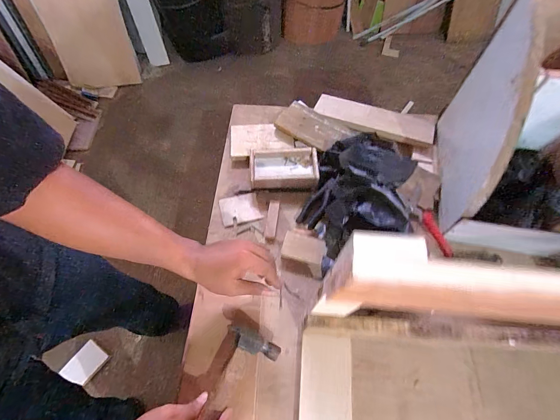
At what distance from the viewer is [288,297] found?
542 millimetres

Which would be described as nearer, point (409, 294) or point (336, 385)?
point (409, 294)

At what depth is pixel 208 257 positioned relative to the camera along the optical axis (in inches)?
17.02

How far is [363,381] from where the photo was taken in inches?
18.77

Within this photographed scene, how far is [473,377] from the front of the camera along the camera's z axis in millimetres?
476

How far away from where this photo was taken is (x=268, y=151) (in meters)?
0.66

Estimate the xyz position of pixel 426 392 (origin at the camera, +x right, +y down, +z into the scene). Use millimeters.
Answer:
(236, 294, 472)

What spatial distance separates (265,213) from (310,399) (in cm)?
34.0

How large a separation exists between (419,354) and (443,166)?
37.1 cm

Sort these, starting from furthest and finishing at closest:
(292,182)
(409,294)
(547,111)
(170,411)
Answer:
(292,182)
(547,111)
(170,411)
(409,294)

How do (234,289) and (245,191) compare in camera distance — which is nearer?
(234,289)

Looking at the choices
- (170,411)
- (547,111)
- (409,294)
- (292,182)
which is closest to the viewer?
(409,294)

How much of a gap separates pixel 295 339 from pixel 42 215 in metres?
0.42

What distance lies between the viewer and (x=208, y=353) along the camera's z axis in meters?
0.48

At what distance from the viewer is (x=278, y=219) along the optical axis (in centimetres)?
60.5

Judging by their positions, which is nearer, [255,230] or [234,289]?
[234,289]

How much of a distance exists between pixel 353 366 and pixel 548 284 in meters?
0.36

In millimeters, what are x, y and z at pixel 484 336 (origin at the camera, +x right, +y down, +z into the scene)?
(295, 182, 422)

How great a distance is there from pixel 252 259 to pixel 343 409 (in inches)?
11.12

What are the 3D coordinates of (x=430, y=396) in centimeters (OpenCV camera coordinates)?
(24.1, 29.9, 47.0)

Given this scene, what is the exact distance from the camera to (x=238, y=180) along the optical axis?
0.64m

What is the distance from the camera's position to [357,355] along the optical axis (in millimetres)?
489

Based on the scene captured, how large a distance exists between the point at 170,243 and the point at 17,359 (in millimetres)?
282
